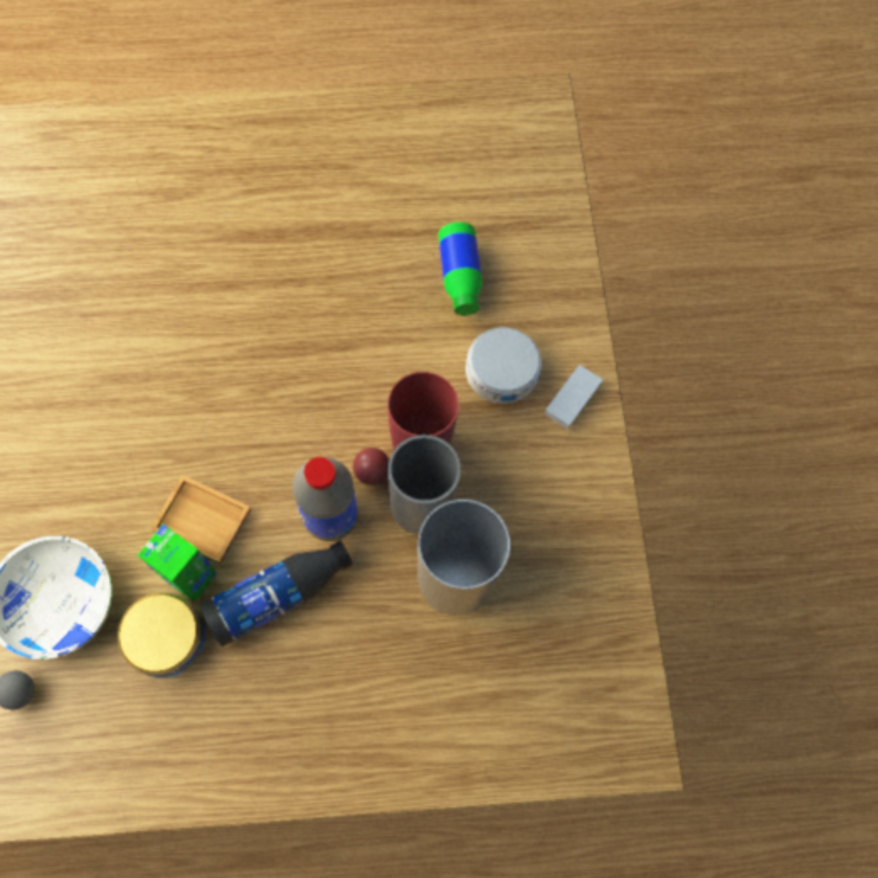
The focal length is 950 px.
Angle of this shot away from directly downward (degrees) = 21
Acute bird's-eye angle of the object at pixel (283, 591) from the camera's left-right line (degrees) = 30
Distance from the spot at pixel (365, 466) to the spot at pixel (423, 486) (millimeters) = 74
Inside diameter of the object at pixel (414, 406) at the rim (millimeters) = 71
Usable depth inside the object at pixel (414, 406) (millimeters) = 105
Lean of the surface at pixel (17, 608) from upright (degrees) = 60
